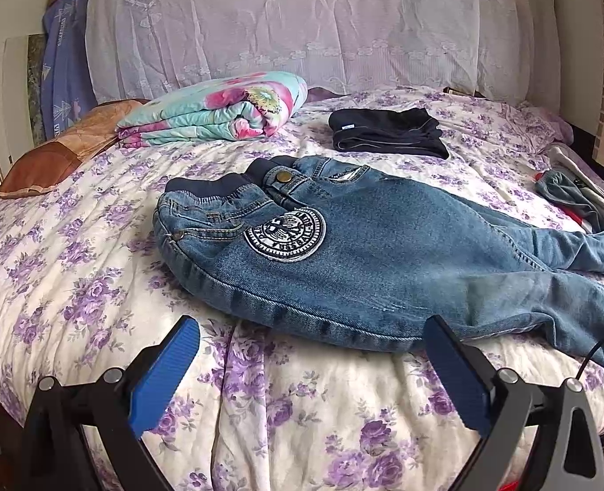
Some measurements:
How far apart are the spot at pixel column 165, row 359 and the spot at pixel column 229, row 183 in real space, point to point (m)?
0.246 m

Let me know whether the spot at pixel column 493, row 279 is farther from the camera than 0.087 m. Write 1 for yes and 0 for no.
1

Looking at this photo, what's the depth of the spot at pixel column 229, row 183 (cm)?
29.8 cm

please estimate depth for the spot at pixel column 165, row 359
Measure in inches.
3.2 in

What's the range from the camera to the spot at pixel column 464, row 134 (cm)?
58.7 cm

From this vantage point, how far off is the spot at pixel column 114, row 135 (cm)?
57.0 cm

